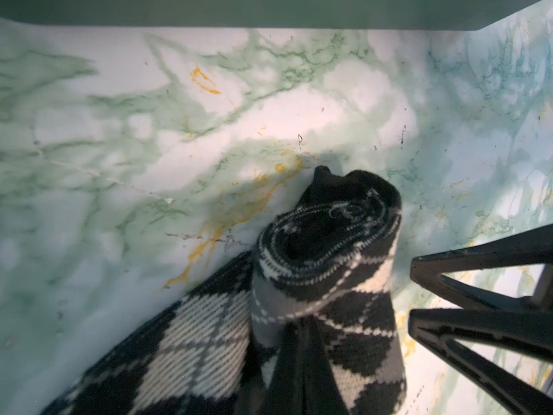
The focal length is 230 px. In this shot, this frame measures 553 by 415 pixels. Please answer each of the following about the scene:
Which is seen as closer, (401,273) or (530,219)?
(401,273)

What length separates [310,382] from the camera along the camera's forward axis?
0.207 ft

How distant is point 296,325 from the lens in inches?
3.20

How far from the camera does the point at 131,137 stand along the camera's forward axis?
3.42 inches

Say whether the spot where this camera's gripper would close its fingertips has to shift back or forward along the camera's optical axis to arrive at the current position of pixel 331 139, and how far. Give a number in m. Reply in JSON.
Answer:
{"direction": "forward", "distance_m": 0.021}

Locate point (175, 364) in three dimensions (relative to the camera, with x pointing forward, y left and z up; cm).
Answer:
(8.5, 3.3, -4.9)

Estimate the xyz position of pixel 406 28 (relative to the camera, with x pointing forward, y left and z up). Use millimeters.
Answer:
(133, -83, 106)

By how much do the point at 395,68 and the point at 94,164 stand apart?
0.16 metres

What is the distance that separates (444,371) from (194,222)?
0.20 meters

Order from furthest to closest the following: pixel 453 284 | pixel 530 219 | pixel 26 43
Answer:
1. pixel 530 219
2. pixel 453 284
3. pixel 26 43

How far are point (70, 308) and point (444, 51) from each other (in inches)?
9.49

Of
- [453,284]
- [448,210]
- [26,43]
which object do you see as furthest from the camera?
[448,210]

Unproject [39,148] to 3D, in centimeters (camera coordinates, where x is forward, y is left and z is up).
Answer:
(7.9, 7.2, 1.7)

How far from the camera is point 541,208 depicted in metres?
0.22

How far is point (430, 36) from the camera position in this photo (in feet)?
0.47

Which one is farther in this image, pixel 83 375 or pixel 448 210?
pixel 448 210

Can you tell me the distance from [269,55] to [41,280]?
0.11m

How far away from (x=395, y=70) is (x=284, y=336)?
0.15 metres

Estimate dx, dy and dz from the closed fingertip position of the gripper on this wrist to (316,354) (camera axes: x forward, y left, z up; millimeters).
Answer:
(-25, -3, 4)

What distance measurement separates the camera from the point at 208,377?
8.5cm

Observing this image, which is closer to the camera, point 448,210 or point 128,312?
point 128,312

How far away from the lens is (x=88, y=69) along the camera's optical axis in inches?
3.20

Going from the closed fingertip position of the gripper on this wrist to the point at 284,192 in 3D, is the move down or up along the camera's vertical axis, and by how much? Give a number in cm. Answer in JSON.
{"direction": "up", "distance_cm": 5.2}

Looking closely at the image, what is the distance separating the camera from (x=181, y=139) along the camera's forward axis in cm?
9.3

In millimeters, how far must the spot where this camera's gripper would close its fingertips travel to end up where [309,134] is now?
81

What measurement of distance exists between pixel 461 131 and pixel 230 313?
196mm

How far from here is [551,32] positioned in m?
0.22
